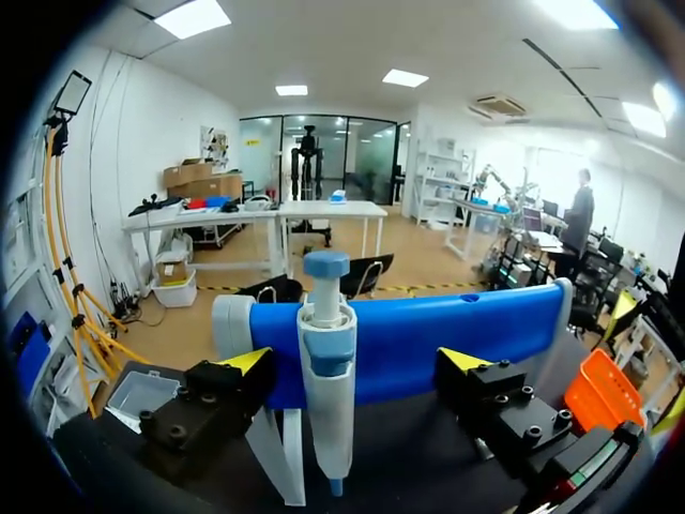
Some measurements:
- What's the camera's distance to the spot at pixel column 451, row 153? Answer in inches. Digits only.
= 151.2
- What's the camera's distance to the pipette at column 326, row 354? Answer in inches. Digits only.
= 2.9
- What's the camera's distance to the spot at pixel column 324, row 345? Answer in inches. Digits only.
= 2.9
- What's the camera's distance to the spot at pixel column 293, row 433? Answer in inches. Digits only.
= 9.8
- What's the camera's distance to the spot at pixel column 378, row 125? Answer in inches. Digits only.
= 192.5
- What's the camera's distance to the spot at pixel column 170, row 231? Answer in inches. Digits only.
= 84.5
